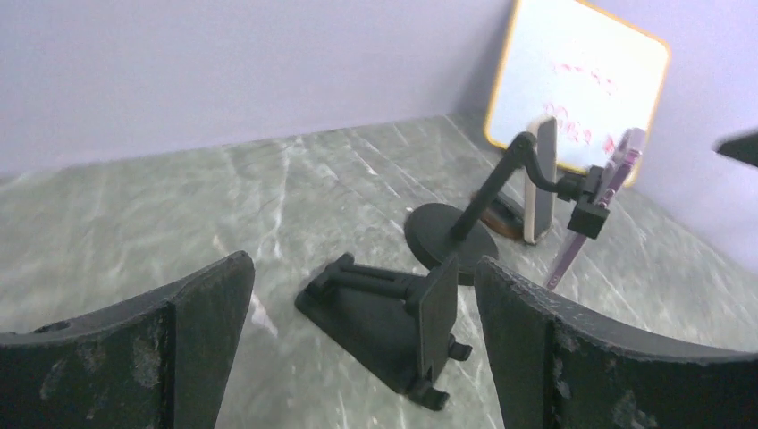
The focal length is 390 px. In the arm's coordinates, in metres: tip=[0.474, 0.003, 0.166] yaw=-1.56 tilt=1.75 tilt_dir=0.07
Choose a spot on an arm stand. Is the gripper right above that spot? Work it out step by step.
Arm stand: at (452, 237)
Where the gripper would land: (284, 422)
Offset right in the picture ≈ 0.144 m
Offset up in the picture ≈ 0.208 m
Picture right, in the arm's axes = (cos(yaw), sin(yaw)) = (cos(-1.56), sin(-1.56)) = (0.011, -1.000)
Picture up, in the arm's axes = (-sin(yaw), cos(yaw)) = (1.000, 0.011)
Move = offset right × picture right + offset up × picture up = 0.144 × (0.011, -1.000) + 0.208 × (1.000, 0.011) = (0.210, -0.142) m
Target = tip + move = (0.474, 0.003) + (0.210, -0.142) = (0.684, -0.139) m
Distance to move = √(0.210² + (-0.142)²) = 0.254 m
Lined up (within 0.02 m)? 0.254 ≥ 0.02, so no
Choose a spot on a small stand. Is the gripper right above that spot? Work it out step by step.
Small stand: at (393, 321)
Where the gripper would land: (284, 422)
Offset right in the picture ≈ 0.075 m
Offset up in the picture ≈ 0.090 m
Picture right, in the arm's axes = (cos(yaw), sin(yaw)) = (cos(-1.56), sin(-1.56)) = (0.011, -1.000)
Picture up, in the arm's axes = (-sin(yaw), cos(yaw)) = (1.000, 0.011)
Move = offset right × picture right + offset up × picture up = 0.075 × (0.011, -1.000) + 0.090 × (1.000, 0.011) = (0.091, -0.074) m
Target = tip + move = (0.474, 0.003) + (0.091, -0.074) = (0.565, -0.071) m
Distance to move = √(0.091² + (-0.074)²) = 0.117 m
Lined up (within 0.02 m)? 0.117 ≥ 0.02, so no
